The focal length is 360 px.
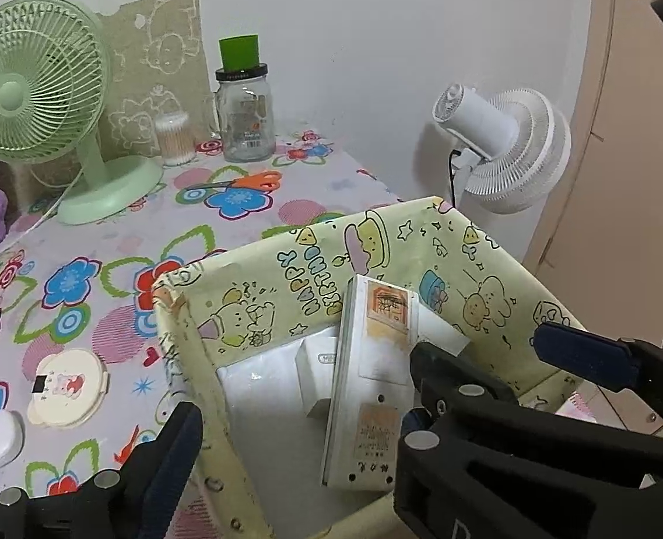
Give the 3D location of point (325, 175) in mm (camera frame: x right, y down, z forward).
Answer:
(-6, -126, 468)

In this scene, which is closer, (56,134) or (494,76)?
(56,134)

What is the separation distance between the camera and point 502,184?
62.1 centimetres

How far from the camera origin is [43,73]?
23.4 cm

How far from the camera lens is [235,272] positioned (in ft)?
0.628

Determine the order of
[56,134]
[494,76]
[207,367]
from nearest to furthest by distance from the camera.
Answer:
[207,367], [56,134], [494,76]

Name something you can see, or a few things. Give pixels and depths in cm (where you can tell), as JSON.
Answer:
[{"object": "yellow cartoon-print storage box", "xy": [295, 270], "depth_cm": 21.0}, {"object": "round cream compact", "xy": [68, 389], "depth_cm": 21.1}, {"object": "white fan", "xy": [505, 150], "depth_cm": 62.2}, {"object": "green fan", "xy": [30, 83]}]

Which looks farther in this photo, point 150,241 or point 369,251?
point 150,241

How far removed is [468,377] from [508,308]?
0.123 metres

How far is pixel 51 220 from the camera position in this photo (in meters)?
0.416

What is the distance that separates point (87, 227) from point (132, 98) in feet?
0.796

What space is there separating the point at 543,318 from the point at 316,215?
0.270 meters

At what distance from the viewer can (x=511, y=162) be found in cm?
60.7

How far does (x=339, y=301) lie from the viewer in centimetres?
24.5

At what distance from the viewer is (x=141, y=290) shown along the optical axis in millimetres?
304

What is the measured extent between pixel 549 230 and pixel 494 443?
1.289 m

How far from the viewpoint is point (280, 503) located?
0.170 meters

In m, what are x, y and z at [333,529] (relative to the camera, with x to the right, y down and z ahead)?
(0.002, 0.084, 0.095)
